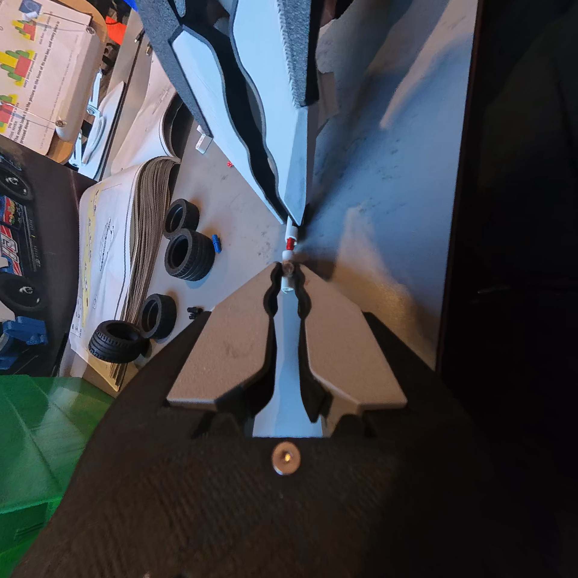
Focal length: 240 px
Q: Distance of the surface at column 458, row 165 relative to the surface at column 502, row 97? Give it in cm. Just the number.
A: 13.8
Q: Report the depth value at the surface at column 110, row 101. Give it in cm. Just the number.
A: 54.0
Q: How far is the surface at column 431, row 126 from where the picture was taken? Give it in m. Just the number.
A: 0.127
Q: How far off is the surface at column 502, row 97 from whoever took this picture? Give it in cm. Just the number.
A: 18.5
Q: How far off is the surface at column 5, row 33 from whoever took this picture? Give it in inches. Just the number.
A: 15.4
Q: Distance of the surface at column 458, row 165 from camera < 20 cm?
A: Yep.
